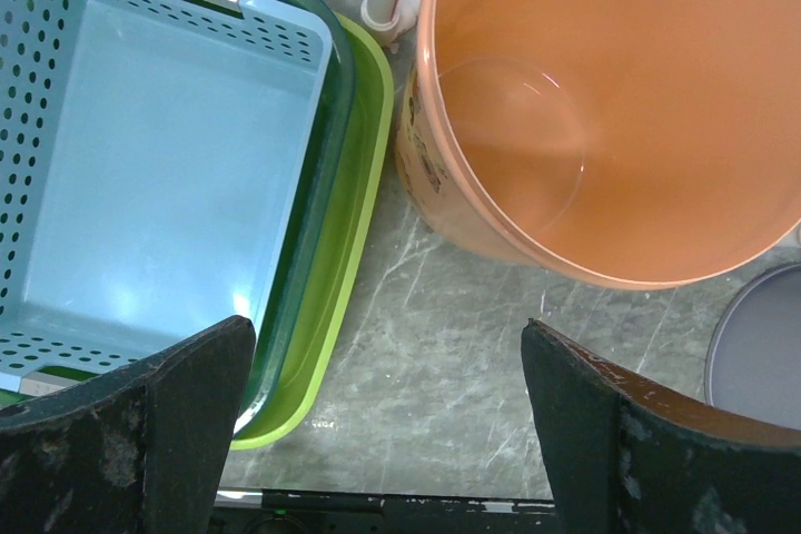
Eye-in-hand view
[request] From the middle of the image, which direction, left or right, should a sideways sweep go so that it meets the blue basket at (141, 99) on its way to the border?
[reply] left
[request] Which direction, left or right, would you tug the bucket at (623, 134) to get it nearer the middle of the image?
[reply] left
